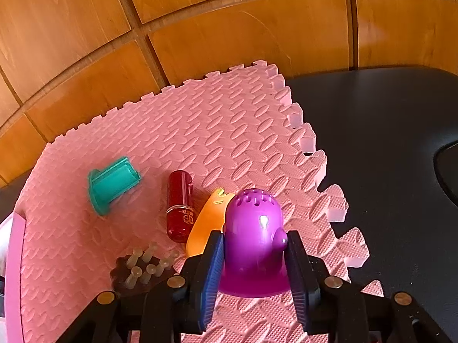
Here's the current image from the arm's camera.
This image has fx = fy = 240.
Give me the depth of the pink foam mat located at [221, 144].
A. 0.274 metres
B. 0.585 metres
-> A. 0.274 metres
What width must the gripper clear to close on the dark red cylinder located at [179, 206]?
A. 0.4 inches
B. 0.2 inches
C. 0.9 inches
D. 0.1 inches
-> C. 0.9 inches
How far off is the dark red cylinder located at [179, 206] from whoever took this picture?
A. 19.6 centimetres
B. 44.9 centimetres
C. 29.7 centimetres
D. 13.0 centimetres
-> A. 19.6 centimetres
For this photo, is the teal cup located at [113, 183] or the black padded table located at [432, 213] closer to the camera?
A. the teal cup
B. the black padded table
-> B. the black padded table
